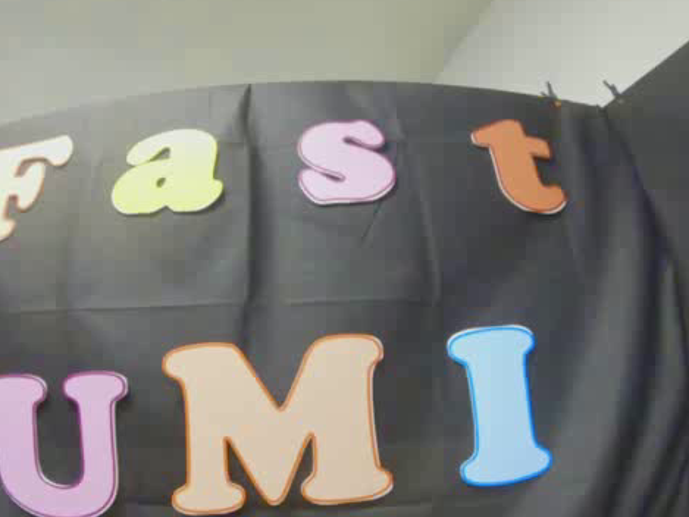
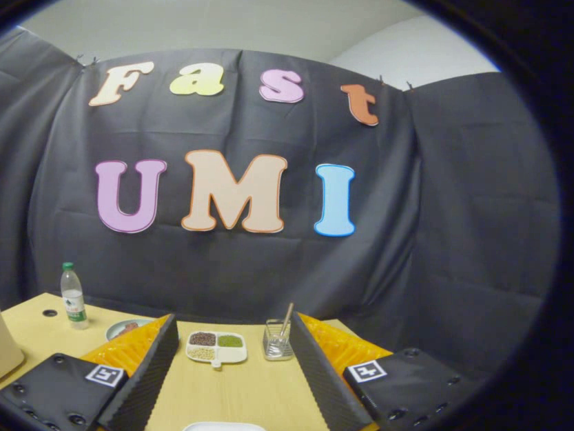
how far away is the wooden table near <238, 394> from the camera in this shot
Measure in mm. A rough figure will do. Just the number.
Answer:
319
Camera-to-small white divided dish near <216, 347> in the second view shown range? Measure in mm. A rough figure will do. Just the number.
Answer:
477
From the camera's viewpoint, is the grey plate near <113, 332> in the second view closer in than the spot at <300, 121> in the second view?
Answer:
yep
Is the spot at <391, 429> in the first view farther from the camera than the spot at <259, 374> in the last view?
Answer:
yep
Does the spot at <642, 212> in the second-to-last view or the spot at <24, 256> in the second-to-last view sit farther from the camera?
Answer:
spot at <642, 212> in the second-to-last view
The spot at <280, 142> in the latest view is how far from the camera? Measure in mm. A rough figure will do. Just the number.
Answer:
803
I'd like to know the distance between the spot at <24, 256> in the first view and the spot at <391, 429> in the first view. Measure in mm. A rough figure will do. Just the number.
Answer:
792
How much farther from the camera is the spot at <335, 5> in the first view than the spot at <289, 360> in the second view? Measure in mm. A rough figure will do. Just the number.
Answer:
1363
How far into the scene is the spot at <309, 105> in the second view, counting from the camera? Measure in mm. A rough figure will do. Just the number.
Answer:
863
